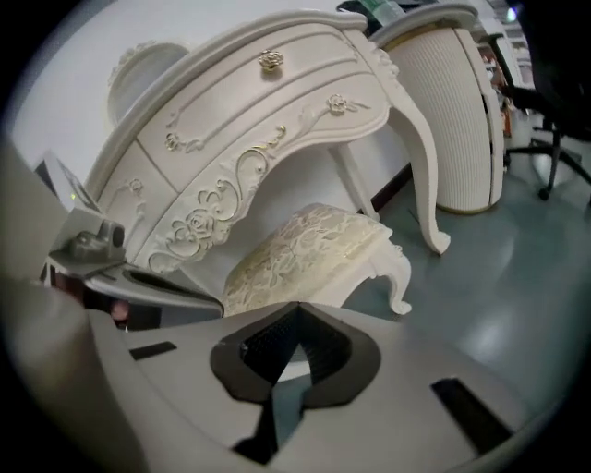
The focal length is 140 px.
Compute the depth of the stool @ [310, 251] in camera coordinates.
214mm.

closer to camera: the table leg @ [420, 175] or pixel [264, 187]?
The table leg @ [420, 175].

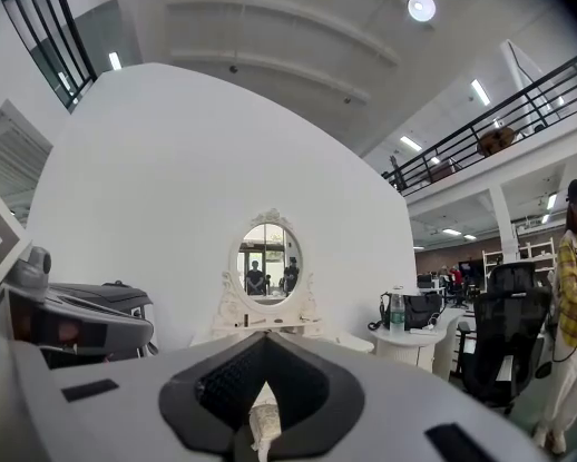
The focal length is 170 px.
Compute the depth of the table @ [260, 321] in camera coordinates.
952mm.

closer to camera: pixel [292, 224] or pixel [165, 326]?
Pixel [165, 326].

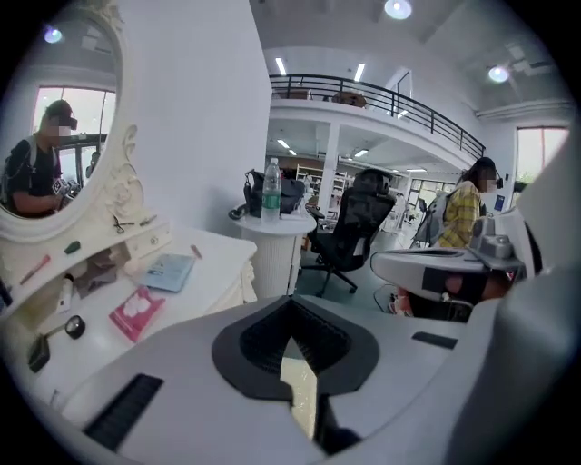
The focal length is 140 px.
Compute the depth of the side table @ [271, 225] in camera coordinates.
703mm.

closer to camera: pixel [300, 121] or pixel [174, 278]?
Pixel [174, 278].

